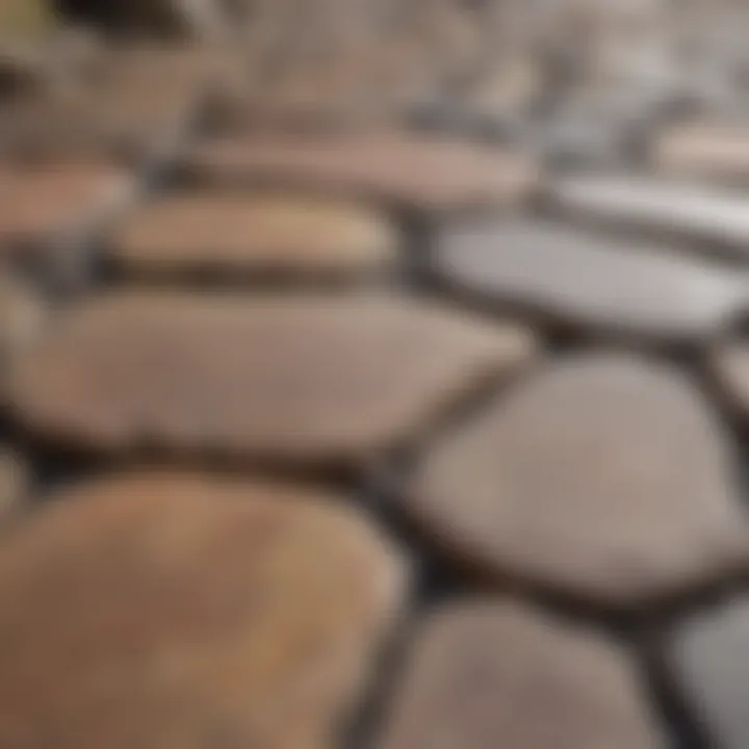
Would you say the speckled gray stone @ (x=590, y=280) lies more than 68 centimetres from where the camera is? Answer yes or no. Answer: Yes
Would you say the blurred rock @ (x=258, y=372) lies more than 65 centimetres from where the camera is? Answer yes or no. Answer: Yes
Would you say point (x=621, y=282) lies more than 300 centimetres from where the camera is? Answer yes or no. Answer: No
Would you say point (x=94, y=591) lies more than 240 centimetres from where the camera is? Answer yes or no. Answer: No
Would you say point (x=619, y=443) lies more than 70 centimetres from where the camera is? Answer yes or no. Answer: Yes
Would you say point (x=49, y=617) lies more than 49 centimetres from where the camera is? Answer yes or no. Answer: Yes
